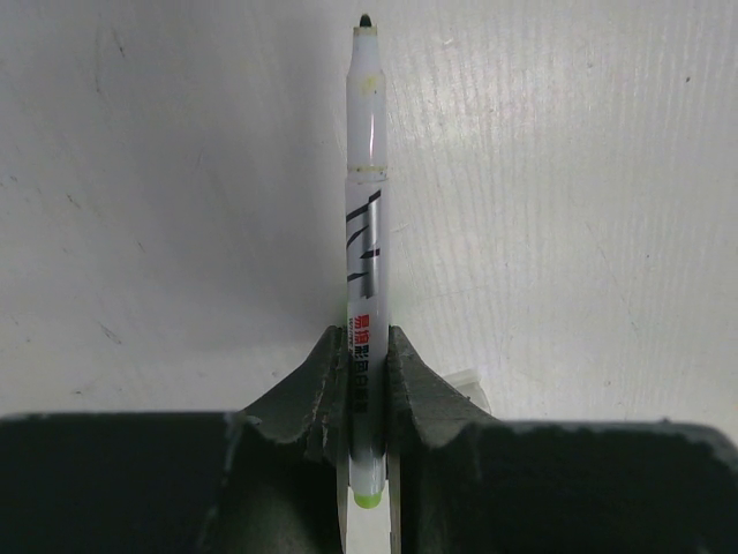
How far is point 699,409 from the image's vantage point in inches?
7.30

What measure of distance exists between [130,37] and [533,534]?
130 millimetres

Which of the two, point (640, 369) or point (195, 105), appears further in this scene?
point (640, 369)

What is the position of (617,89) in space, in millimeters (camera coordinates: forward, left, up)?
(125, -69, 54)

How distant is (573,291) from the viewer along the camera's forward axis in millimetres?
154

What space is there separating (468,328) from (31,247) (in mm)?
138

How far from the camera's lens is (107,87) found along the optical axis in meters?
0.113

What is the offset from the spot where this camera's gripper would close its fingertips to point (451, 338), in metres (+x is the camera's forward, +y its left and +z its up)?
(0.008, -0.028, -0.002)

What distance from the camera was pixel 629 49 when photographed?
0.396 feet

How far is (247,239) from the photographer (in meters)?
0.135

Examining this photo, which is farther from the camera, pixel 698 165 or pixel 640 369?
pixel 640 369

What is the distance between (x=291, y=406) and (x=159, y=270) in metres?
0.078

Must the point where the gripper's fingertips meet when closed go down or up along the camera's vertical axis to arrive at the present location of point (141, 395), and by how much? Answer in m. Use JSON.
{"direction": "down", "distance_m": 0.022}

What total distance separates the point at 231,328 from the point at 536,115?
0.113 metres

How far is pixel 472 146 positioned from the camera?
0.129 m

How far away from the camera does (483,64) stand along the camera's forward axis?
0.391 ft

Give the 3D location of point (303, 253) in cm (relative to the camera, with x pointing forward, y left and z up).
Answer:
(13.8, 2.0, 0.9)

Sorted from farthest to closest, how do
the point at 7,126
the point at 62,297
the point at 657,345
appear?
the point at 657,345
the point at 62,297
the point at 7,126

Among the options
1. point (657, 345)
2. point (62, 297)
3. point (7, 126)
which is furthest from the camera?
point (657, 345)

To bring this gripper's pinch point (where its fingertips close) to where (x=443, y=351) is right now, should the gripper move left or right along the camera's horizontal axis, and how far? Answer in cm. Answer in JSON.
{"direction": "right", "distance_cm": 2.6}

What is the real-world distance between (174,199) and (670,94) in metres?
0.144

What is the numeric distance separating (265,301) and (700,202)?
0.143 meters

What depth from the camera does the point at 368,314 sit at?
0.357ft

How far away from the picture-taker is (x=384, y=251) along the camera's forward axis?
0.106 meters

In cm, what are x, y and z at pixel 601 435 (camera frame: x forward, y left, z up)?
(3.3, -1.7, -1.1)

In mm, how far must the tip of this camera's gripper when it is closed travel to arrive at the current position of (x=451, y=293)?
30
